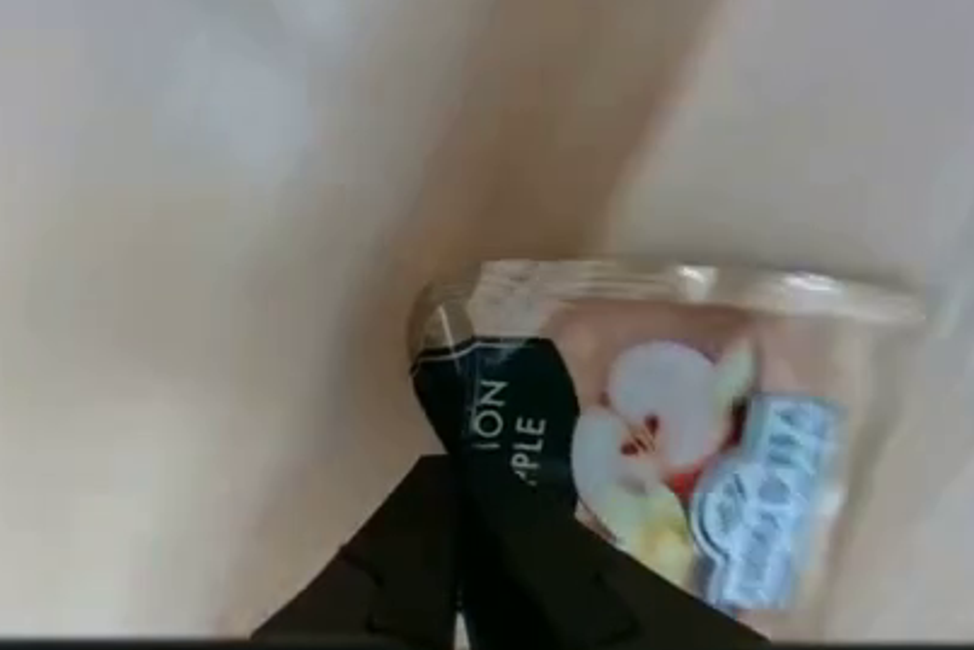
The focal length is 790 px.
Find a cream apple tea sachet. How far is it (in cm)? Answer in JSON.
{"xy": [656, 382], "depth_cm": 10.2}
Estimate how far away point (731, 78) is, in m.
0.09
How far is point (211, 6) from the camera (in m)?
0.09
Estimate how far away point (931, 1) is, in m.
0.08
